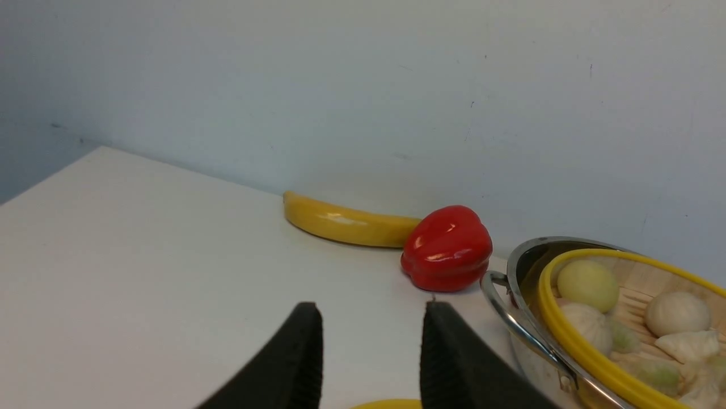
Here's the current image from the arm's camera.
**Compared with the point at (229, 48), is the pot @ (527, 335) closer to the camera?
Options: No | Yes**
Yes

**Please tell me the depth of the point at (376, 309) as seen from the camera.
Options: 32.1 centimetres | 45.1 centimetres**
45.1 centimetres

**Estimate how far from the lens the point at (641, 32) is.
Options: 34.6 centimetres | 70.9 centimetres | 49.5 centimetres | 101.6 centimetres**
49.5 centimetres

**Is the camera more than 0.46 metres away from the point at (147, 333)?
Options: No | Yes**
No

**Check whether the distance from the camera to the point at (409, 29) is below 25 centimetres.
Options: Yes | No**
No

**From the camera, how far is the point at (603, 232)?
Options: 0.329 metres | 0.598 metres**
0.598 metres

